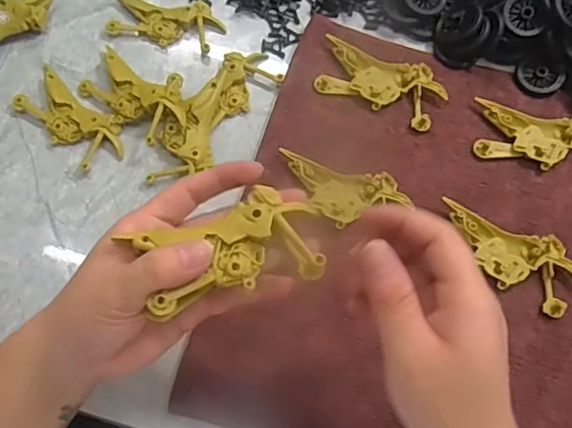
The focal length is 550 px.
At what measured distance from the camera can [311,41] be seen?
473 mm

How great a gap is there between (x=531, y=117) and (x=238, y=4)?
26.4cm

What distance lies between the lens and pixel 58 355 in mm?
277

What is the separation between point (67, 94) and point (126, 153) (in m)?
0.07

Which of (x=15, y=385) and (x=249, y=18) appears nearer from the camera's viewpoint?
(x=15, y=385)

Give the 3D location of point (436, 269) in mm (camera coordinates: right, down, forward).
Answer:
(70, 26, 268)

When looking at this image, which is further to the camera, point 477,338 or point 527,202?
point 527,202

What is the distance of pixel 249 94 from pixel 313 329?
20.1cm

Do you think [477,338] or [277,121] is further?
[277,121]

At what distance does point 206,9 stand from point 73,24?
0.12 m

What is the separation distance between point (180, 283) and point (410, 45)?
12.92 inches

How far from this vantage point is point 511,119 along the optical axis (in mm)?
460

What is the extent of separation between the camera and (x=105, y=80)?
453mm

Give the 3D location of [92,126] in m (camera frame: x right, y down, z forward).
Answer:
(-0.155, -0.070, 0.427)

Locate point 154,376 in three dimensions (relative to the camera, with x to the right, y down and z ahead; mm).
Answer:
(-94, 115, 379)

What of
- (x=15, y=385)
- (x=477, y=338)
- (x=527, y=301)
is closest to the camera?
(x=477, y=338)

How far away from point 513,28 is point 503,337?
0.30m

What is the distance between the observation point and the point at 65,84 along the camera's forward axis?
1.461 feet

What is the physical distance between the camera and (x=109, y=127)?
0.43m

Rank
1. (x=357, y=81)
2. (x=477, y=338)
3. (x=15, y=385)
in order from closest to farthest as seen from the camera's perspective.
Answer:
1. (x=477, y=338)
2. (x=15, y=385)
3. (x=357, y=81)

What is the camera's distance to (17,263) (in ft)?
1.30

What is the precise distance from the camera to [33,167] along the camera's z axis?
16.71 inches

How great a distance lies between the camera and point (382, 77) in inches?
18.21
